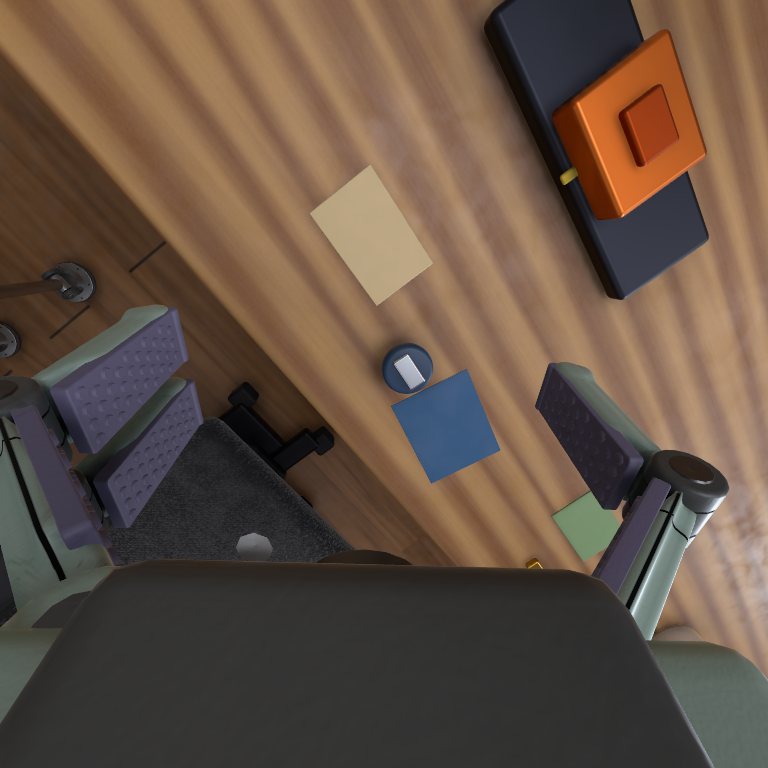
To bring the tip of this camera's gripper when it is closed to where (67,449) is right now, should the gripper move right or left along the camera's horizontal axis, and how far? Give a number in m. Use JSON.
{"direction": "left", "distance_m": 0.065}

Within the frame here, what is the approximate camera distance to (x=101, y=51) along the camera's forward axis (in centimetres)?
25.3

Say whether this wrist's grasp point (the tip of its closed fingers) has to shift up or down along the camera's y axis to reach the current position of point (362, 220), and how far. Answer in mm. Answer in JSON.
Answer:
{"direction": "up", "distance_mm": 128}

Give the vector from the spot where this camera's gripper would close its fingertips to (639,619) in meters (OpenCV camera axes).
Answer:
(0.046, 0.041, -0.071)

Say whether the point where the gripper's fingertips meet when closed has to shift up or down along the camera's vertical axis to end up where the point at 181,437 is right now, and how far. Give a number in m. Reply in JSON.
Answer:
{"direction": "down", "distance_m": 0.020}

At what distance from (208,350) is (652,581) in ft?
3.692

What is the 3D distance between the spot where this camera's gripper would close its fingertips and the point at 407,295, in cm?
21.4

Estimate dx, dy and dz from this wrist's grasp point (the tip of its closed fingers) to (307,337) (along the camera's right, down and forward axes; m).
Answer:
(-0.062, -0.038, 0.200)

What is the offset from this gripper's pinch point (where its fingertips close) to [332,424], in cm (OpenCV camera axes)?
(-4.4, 4.1, 23.4)

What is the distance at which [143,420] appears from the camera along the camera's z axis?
11.0 centimetres

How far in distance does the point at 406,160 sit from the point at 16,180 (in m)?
1.070

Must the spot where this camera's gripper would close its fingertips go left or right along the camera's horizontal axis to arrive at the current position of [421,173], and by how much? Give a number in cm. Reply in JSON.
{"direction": "right", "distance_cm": 3.4}

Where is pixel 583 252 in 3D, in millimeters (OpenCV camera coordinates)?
(176, -116, 338)

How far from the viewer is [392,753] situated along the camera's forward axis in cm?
1.5

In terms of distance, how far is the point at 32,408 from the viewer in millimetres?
72

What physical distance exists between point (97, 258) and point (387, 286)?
0.969 metres

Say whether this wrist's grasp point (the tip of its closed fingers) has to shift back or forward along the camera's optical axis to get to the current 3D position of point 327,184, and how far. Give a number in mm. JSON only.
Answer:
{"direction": "forward", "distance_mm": 162}

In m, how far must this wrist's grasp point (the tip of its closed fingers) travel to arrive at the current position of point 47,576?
0.096

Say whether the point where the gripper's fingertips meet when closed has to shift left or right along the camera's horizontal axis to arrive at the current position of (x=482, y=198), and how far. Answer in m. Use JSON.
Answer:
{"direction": "right", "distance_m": 0.085}

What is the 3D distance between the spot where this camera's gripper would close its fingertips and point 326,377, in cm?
22.0
